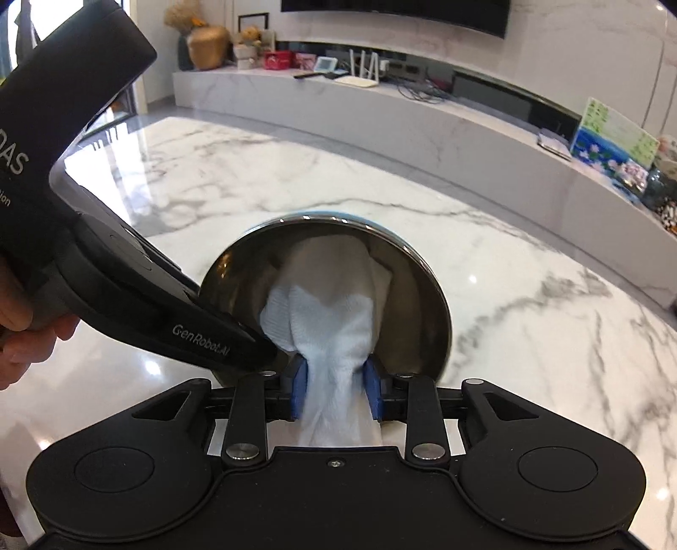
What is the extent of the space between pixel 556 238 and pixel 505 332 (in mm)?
1148

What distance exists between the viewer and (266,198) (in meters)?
0.357

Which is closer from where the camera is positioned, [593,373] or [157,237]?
[593,373]

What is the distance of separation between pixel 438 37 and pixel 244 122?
1196mm

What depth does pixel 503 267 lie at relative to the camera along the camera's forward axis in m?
0.304

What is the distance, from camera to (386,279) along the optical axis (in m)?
0.133

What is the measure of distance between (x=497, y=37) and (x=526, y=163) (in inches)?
23.20

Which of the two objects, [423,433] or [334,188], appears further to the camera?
[334,188]

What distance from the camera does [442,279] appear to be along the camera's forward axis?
28.4 cm

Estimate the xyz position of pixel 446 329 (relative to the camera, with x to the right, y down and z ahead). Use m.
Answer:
(0.045, 0.019, 0.125)

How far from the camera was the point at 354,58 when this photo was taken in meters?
1.302

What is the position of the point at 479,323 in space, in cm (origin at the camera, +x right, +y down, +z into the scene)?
(12.2, 3.3, 25.2)

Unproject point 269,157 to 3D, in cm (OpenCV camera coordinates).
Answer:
(-10.0, -18.9, 43.6)

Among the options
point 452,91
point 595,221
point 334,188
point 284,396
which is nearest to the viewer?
point 284,396

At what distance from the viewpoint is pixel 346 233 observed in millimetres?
132

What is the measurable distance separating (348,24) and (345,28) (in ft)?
0.106

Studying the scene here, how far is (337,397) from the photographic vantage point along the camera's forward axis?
0.119 meters

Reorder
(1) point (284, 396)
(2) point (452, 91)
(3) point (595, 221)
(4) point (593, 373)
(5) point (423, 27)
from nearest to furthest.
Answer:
1. (1) point (284, 396)
2. (4) point (593, 373)
3. (3) point (595, 221)
4. (5) point (423, 27)
5. (2) point (452, 91)

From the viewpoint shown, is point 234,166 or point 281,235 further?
point 234,166

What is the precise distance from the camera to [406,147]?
1.277 m

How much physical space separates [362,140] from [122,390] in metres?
1.441

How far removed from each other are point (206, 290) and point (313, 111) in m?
1.563

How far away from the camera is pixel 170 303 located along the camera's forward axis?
82mm
